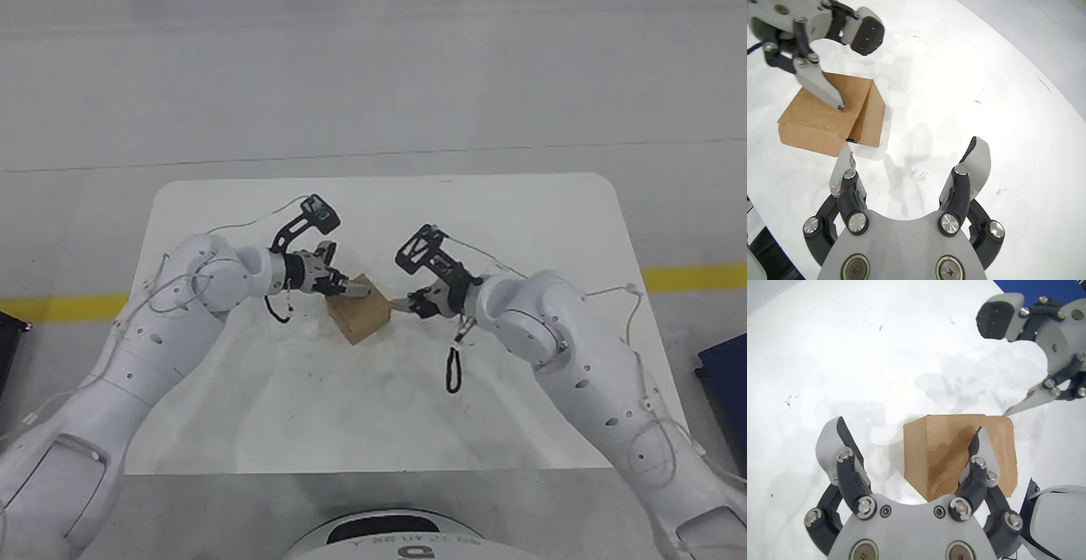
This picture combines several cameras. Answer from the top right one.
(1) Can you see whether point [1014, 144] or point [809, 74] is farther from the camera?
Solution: point [1014, 144]
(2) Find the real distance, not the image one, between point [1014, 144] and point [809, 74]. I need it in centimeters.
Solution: approximately 30.3 centimeters
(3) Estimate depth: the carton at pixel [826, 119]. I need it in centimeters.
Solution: approximately 12.8 centimeters
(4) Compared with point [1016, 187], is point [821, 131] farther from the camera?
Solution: no
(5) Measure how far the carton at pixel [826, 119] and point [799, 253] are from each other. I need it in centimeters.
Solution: approximately 26.2 centimeters
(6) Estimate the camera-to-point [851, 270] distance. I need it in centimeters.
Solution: approximately 4.5 centimeters
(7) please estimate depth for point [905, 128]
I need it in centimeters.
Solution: approximately 22.5 centimeters
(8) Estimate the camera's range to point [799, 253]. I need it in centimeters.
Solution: approximately 20.5 centimeters
